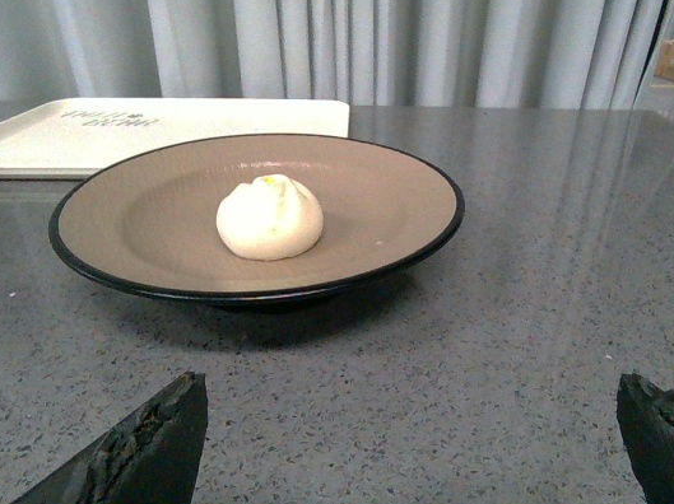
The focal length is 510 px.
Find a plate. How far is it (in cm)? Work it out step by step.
Pixel: (135, 229)
Edges: (51, 219), (460, 219)
Apparent size = 460 - 51 = 409 px
Actual size ≈ 20.5 cm
Depth = focal length * actual size / apparent size = 510 * 20.5 / 409 = 25.6 cm
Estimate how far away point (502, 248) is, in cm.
33.9
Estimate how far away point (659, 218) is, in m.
0.39
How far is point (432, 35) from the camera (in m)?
0.67
